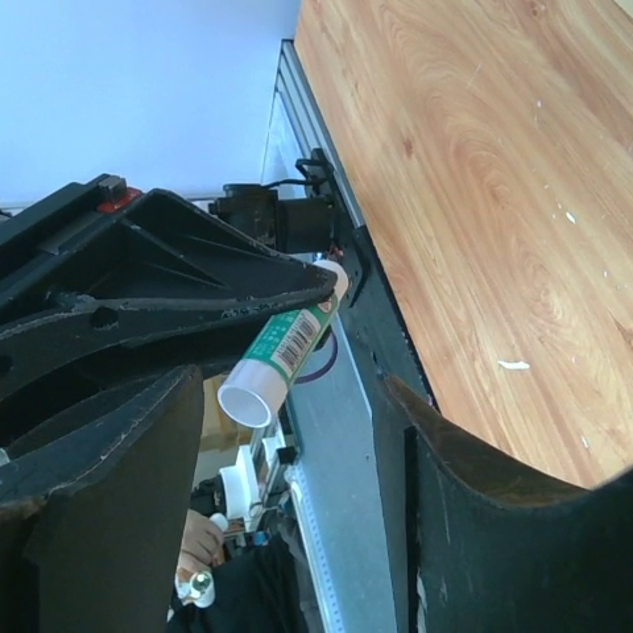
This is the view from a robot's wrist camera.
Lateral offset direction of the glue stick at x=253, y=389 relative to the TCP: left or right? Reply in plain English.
Should be left.
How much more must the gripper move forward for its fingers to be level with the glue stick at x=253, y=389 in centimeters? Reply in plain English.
Approx. 1 cm.
